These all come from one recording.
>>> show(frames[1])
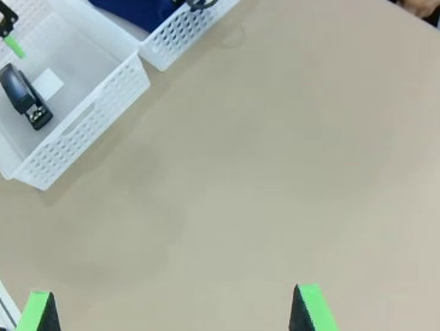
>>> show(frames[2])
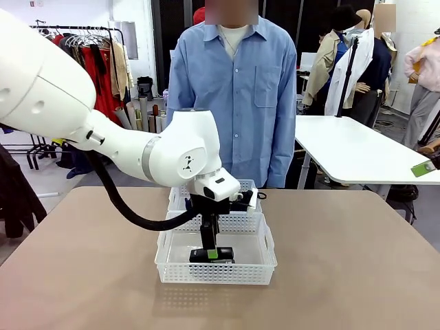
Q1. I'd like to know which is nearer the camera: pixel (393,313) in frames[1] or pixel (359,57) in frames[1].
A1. Pixel (393,313) in frames[1]

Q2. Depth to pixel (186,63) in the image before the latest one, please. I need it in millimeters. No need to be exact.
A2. 545mm

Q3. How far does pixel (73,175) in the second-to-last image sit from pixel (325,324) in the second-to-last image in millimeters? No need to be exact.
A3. 448mm

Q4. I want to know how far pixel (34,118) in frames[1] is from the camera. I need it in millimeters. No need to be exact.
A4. 547mm

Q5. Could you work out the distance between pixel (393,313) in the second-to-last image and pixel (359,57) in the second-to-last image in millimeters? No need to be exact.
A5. 288mm

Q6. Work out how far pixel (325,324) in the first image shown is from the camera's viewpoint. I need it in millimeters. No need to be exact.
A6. 123mm

